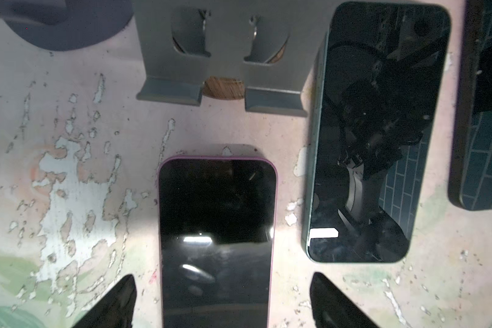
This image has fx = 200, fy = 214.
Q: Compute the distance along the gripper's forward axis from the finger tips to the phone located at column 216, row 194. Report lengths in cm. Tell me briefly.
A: Close to 4.5 centimetres.
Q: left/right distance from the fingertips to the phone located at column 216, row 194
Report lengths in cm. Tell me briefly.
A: About 0.2 centimetres left.
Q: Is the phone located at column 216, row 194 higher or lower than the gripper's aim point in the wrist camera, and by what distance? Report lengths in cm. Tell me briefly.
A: Move 1.4 centimetres up.
